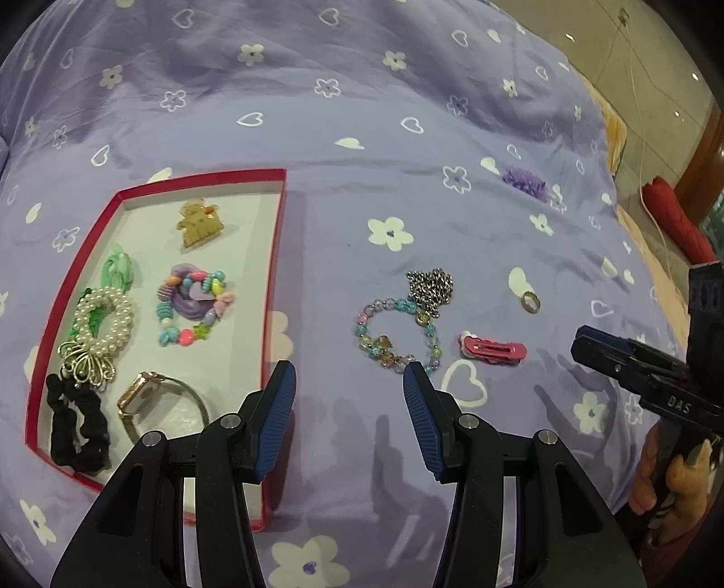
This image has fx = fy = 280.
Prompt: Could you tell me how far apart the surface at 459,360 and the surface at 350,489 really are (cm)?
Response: 11.9 cm

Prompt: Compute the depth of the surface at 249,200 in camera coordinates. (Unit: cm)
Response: 25.9 cm

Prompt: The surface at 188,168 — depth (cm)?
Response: 27.5 cm

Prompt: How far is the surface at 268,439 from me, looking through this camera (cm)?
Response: 7.6 cm

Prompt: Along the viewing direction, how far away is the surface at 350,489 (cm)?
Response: 13.1 cm

